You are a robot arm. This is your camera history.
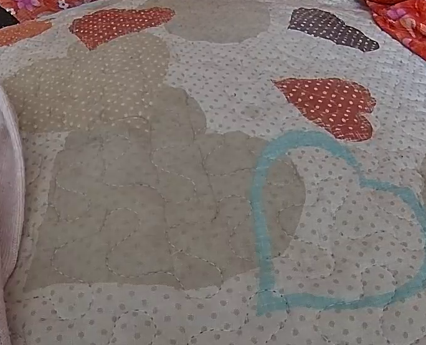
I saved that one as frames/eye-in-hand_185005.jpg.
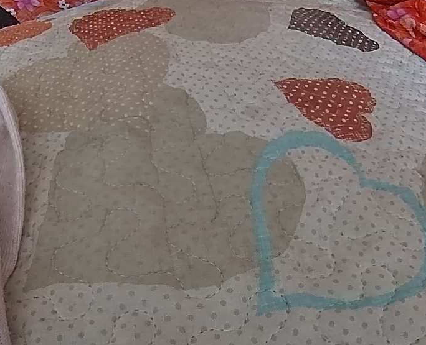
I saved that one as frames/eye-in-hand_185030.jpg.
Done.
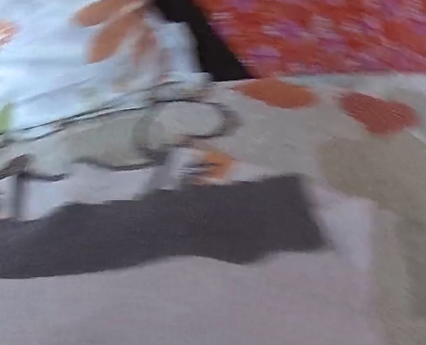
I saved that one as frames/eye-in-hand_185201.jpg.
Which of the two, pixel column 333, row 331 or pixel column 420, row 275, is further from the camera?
That's pixel column 420, row 275.
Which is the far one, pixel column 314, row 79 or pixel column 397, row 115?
pixel column 314, row 79
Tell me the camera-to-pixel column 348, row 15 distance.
Its depth is about 0.455 metres.
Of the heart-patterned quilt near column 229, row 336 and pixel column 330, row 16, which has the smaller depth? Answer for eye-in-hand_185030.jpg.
The nearer one is the heart-patterned quilt near column 229, row 336.
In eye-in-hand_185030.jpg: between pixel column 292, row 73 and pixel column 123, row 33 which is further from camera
I'd go with pixel column 123, row 33.
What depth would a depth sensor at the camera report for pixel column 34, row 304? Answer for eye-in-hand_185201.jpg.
It's roughly 0.204 metres from the lens.
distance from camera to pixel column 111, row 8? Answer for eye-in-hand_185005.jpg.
It's about 0.328 metres away.
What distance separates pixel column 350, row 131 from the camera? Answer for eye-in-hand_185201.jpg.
I'd say 0.346 metres.
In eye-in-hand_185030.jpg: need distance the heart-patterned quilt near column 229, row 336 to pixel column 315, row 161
Somewhere around 0.093 metres.
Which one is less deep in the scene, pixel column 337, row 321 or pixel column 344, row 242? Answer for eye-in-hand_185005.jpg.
Pixel column 337, row 321, by the look of it.
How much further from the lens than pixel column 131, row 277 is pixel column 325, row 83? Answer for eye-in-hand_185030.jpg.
Estimated 0.096 metres.
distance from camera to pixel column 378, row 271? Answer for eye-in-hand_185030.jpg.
It's roughly 0.129 metres from the lens.
